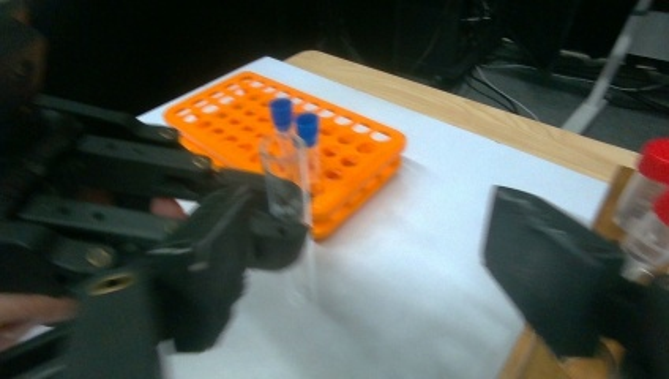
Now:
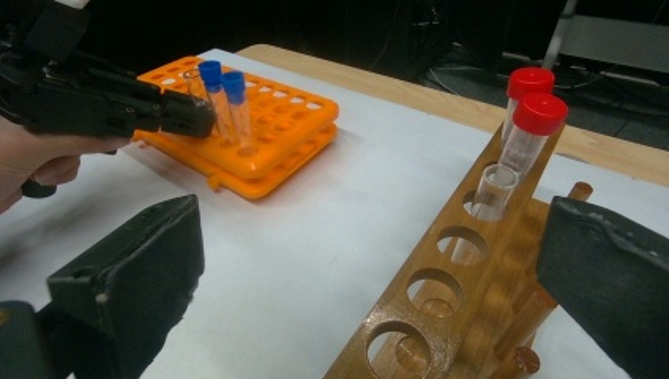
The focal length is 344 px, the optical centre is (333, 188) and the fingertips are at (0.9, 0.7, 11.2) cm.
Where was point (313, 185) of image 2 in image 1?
[377, 223]
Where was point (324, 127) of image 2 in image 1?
[391, 160]
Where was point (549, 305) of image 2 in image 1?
out of view
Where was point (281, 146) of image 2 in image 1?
[350, 184]
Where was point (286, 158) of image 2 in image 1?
[353, 196]
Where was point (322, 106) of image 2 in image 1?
[389, 137]
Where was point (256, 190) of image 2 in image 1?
[320, 229]
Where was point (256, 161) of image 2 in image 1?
[324, 202]
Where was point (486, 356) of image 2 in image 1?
out of view
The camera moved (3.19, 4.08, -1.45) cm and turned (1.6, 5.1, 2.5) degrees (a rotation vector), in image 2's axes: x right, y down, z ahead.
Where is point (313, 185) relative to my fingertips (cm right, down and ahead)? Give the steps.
Same point in image 1: (377, 223)
Lens distortion: small
Without the rotation = (377, 223) rotated by (-1.6, -5.1, -2.5) degrees = (348, 231)
Shift in y = 231 − 185 = 46 px
Pixels from centre = 231 − 188 = 43 px
Depth = (focal length × move down − pixels from centre × move ahead) ÷ shift = (344 × 4.08 − 43 × (-1.45)) ÷ 46 = (1403.52 − (-62.35)) ÷ 46 = 1465.87 ÷ 46 = 31.9 cm
Right of the camera = (x − centre x) × depth ÷ focal length = (313 − 333) × 31.9 ÷ 344 = -1.9 cm
Down from the camera = (y − centre y) × depth ÷ focal length = (185 − 188) × 31.9 ÷ 344 = -0.3 cm
Offset = (right, down, depth) − fingertips = (-1.9, -0.3, 31.9) − (0.9, 0.7, 11.2) = (-2.8, -1.0, 20.7) cm
Between the fingers? no
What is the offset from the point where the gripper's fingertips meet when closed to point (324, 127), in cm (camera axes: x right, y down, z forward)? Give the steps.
Same point in image 1: (391, 160)
Lens distortion: small
Without the rotation = (391, 160) rotated by (-1.6, -5.1, -2.5) degrees = (359, 168)
Shift in y = 168 − 127 = 41 px
Pixels from centre = 168 − 188 = -20 px
Depth = (focal length × move down − pixels from centre × move ahead) ÷ shift = (344 × 4.08 − (-20) × (-1.45)) ÷ 41 = (1403.52 − 29) ÷ 41 = 1374.52 ÷ 41 = 33.5 cm
Right of the camera = (x − centre x) × depth ÷ focal length = (324 − 333) × 33.5 ÷ 344 = -0.9 cm
Down from the camera = (y − centre y) × depth ÷ focal length = (127 − 188) × 33.5 ÷ 344 = -5.9 cm
Offset = (right, down, depth) − fingertips = (-0.9, -5.9, 33.5) − (0.9, 0.7, 11.2) = (-1.8, -6.6, 22.3) cm
Between the fingers? no
